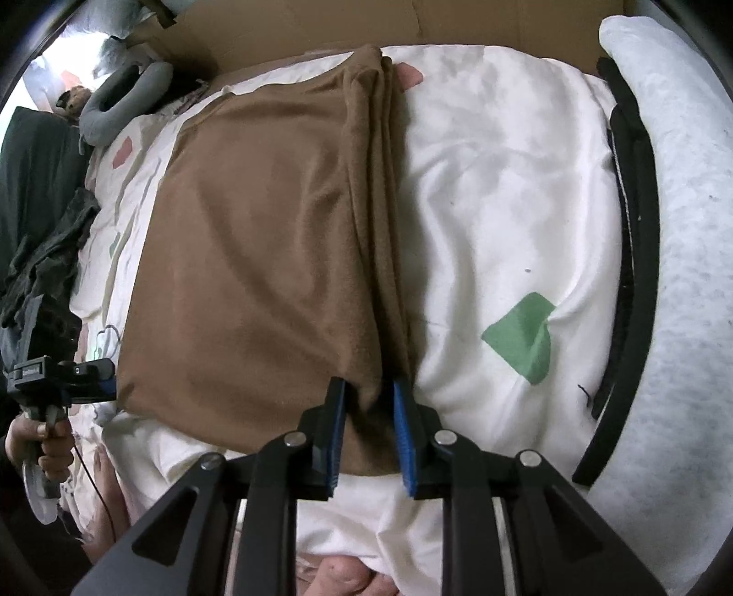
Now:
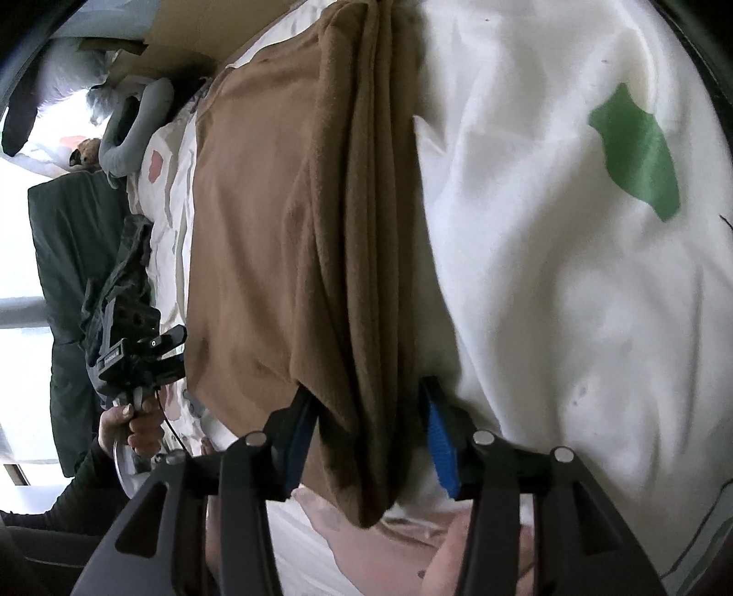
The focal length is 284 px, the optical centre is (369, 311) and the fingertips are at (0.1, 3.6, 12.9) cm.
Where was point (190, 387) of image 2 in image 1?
[118, 401]
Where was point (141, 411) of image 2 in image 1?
[54, 433]
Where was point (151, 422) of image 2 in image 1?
[63, 448]
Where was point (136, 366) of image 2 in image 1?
[55, 384]
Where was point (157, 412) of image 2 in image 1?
[70, 437]
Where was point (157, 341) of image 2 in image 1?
[82, 370]
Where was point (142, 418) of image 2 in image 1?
[55, 442]
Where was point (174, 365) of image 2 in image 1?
[96, 391]
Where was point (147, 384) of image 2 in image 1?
[63, 404]
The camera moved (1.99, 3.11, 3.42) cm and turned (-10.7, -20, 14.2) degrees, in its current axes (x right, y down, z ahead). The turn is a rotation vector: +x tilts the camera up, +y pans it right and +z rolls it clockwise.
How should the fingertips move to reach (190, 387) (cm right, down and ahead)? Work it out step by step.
In image 1: (118, 401)
Lens distortion: too large to triangulate
Estimated depth ≈ 22.4 cm
Right of the camera ≈ -17.1 cm
Down from the camera ≈ 7.2 cm
Offset = (right, down, depth) - fingertips = (-17.1, 7.2, 22.4) - (0.1, 3.6, 12.9) = (-17.2, 3.6, 9.5) cm
Between the fingers? no
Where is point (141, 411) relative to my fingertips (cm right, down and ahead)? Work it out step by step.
In image 1: (54, 433)
Lens distortion: too large to triangulate
Estimated depth ≈ 21.2 cm
Right of the camera ≈ -24.1 cm
Down from the camera ≈ 10.6 cm
Offset = (right, down, depth) - fingertips = (-24.1, 10.6, 21.2) - (0.1, 3.6, 12.9) = (-24.2, 7.0, 8.3) cm
Between the fingers? no
